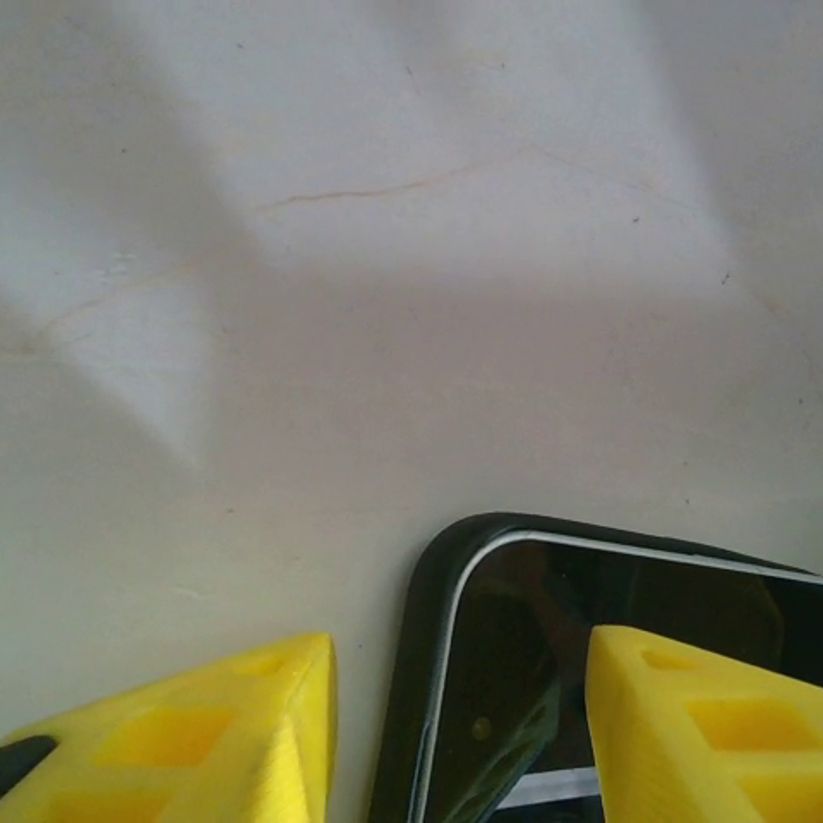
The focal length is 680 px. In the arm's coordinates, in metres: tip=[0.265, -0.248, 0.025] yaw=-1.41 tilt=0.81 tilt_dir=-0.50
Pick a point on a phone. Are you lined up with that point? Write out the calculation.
Phone: at (487, 741)
Where the gripper would land if lowered vertically: (442, 655)
Offset right in the picture: about 0.010 m
Offset up in the picture: about -0.014 m
Picture right, in the arm's axes = (cos(yaw), sin(yaw)) = (cos(-1.41), sin(-1.41)) = (0.160, -0.987)
Picture up, in the arm's axes = (-sin(yaw), cos(yaw)) = (0.987, 0.160)
Move = offset right * picture right + offset up * picture up = 0.010 * (0.160, -0.987) + (-0.014) * (0.987, 0.160) = (-0.012, -0.012) m
New position = tip + move = (0.265, -0.248) + (-0.012, -0.012) = (0.253, -0.260) m
Length of the move = sqrt((-0.012)^2 + (-0.012)^2) = 0.017 m
Lined up (within 0.02 m)? 0.017 < 0.02, so yes
